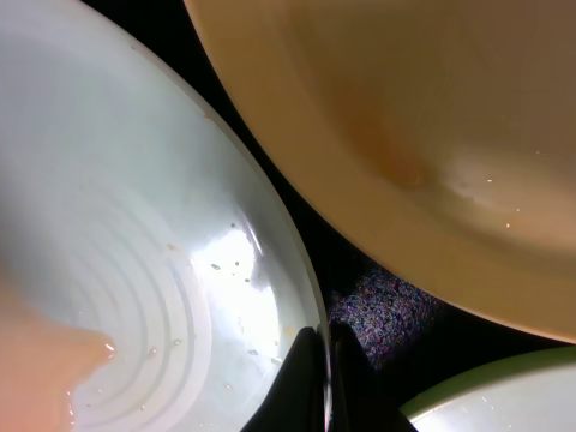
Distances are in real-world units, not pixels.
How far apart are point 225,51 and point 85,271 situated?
0.075 metres

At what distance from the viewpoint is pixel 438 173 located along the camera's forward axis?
0.293 feet

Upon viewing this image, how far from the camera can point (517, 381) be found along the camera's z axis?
0.094 m

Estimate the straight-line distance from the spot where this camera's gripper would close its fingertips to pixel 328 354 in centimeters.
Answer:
0.4

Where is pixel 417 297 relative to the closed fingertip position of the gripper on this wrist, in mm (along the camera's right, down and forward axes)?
(28, -12, 9)

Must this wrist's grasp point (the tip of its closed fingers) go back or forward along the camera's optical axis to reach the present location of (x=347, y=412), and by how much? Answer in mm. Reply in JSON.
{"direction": "back", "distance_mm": 36}

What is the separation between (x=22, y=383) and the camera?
0.132m

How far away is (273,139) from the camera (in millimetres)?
90

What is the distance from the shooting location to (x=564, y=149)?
84 mm

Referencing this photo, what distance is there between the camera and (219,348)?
0.374 ft

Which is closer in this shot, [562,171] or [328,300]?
[562,171]

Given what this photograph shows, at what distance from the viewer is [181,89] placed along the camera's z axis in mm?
92

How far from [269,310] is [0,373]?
96 millimetres

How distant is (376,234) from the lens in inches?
3.51

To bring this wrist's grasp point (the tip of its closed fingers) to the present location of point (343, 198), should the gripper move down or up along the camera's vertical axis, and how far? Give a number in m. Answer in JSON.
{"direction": "up", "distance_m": 0.038}

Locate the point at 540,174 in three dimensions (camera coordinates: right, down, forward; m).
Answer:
(0.059, -0.010, 0.086)

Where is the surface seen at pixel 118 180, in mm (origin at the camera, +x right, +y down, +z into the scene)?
(-44, -9, 104)

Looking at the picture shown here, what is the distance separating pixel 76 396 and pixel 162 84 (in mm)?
104

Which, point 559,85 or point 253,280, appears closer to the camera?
point 559,85

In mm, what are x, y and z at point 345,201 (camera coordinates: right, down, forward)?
(13, -3, 90)

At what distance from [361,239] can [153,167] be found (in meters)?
0.055

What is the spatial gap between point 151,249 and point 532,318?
96 millimetres

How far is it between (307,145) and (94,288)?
77 mm

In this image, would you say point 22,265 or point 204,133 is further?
point 22,265

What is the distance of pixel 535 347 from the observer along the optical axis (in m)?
0.102
